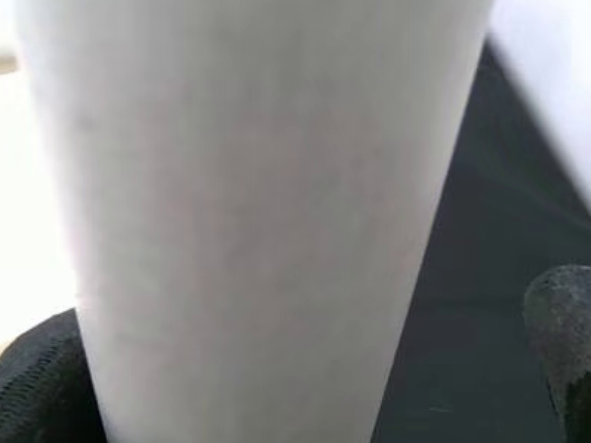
Prompt: Report the point-to-point distance between the spot at column 547, row 311 and the spot at column 582, row 280. Answer in mm. Digits only.
Response: 7

Prompt: Is the spot at column 58, row 337 more distant from the camera than 50 mm? Answer yes or no.
Response: yes

Prompt: Is the spot at column 276, row 40 less than 90 mm away from where the picture was taken? Answer yes or no.
Response: yes

Prompt: Depth check: is the spot at column 582, row 280 in front of the spot at column 345, row 431 from the camera's point of view? Answer yes or no.
Response: no

Prompt: What depth would a depth sensor at the camera report for the spot at column 547, row 311? Answer in mm. Digits only.
Response: 89

Prompt: camera to the spot at column 267, row 382 distance pls
Answer in mm. Digits only.
Response: 58

Prompt: Quick check: how far is the spot at column 345, row 431 from the spot at column 276, row 40? Answer in mm. Digits only.
Response: 43

Prompt: What is the distance between the camera and the spot at column 105, row 381? Answer in mm. Digits only.
Response: 65

